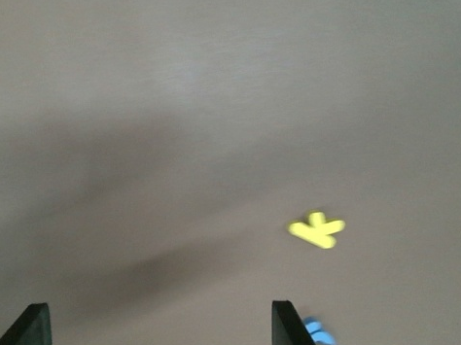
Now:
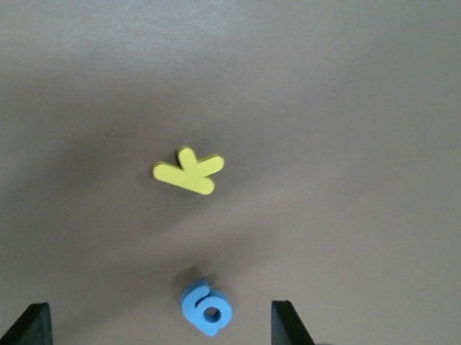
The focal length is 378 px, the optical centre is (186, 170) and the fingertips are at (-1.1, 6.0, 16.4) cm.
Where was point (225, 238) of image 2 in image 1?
[336, 284]
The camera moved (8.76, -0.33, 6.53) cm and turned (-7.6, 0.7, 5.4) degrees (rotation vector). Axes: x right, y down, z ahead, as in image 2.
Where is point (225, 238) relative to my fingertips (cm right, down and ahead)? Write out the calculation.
Match in image 1: (336, 284)
Lens distortion: small
Without the rotation = (336, 284) rotated by (7.6, -0.7, -5.4) degrees = (334, 217)
Disparity in x = 334 - 225 = 109 px
Pixels from centre = 334 - 186 = 148 px
Depth = (focal length × move right - pixels from centre × move ahead) / disparity = (378 × 8.76 - 148 × 6.53) / 109 = (3311.28 - 966.44) / 109 = 2344.84 / 109 = 21.5 cm
Right of the camera = (x - centre x) × depth / focal length = (225 - 186) × 21.5 / 378 = 2.2 cm
Down from the camera = (y - centre y) × depth / focal length = (238 - 170) × 21.5 / 378 = 3.9 cm
From the fingertips = (right, down, depth) - fingertips = (2.2, 3.9, 21.5) - (-1.1, 6.0, 16.4) = (3.3, -2.1, 5.1) cm
Between the fingers? no
